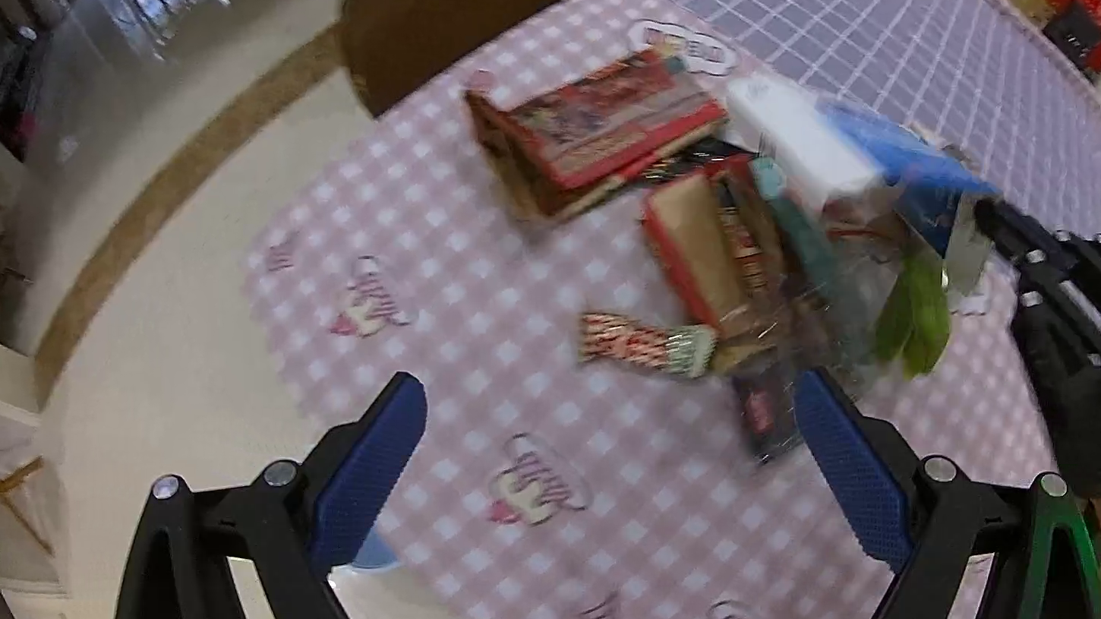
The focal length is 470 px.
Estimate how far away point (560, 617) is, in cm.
19.7
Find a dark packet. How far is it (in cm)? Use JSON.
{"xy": [768, 421], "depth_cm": 22.6}
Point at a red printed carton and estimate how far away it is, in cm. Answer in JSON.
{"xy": [608, 132], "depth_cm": 30.7}
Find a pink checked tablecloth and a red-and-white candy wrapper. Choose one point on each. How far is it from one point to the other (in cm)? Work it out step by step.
Pink checked tablecloth: at (532, 535), depth ~ 21.6 cm
Red-and-white candy wrapper: at (638, 345), depth ~ 25.7 cm
Offset across the image ~ 11.7 cm
Depth offset = 25.7 - 21.6 = 4.1 cm
Total distance = sqrt(offset across the image**2 + depth offset**2) = sqrt(11.7**2 + 4.1**2) = 12.4 cm
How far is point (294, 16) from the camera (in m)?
1.369
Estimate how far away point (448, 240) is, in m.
0.280
